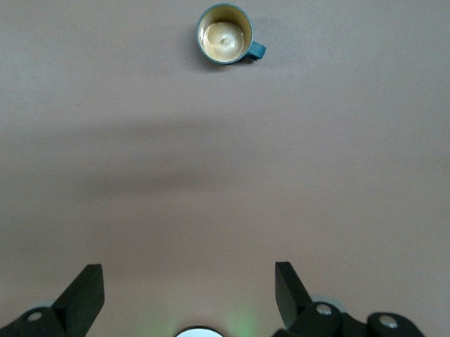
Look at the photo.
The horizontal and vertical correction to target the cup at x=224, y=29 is 39 millimeters right and 246 millimeters up.
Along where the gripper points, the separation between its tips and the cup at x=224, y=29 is 371 millimeters.
